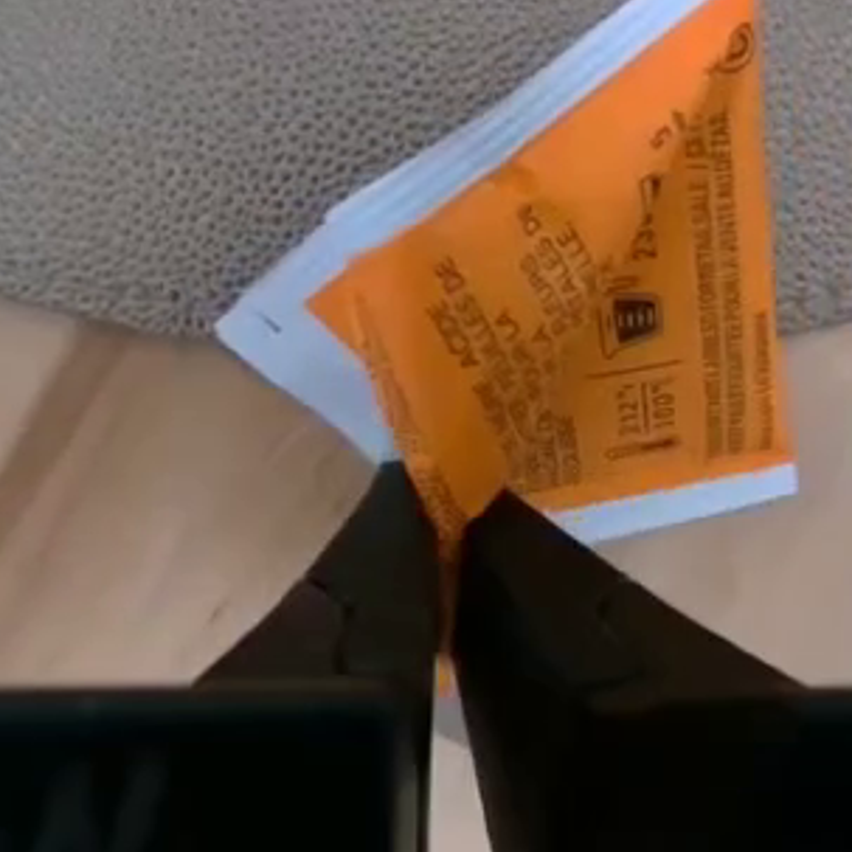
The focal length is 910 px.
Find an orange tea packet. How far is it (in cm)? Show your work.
Location: (603, 350)
Opposite edges: (465, 127), (736, 508)
Span in the image = √((736 - 465)² + (508 - 127)²) = 468 px
True span ≈ 5.3 cm
Depth = focal length × true span / span in the image = 910 × 5.3 / 468 = 10.3 cm
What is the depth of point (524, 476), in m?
0.101
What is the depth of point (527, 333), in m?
0.092
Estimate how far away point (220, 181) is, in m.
0.096
